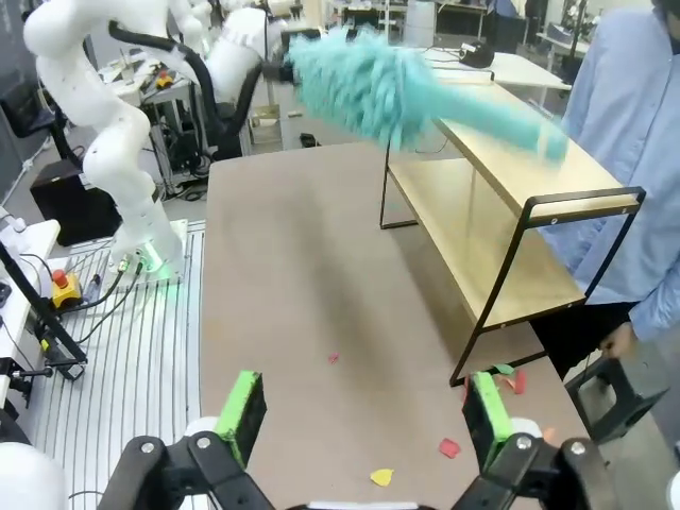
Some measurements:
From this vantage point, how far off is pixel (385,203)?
91.0 centimetres
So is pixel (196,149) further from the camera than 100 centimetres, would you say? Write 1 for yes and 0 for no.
1
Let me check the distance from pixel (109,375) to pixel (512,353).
83.3 centimetres
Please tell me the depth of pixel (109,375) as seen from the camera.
73.1 centimetres
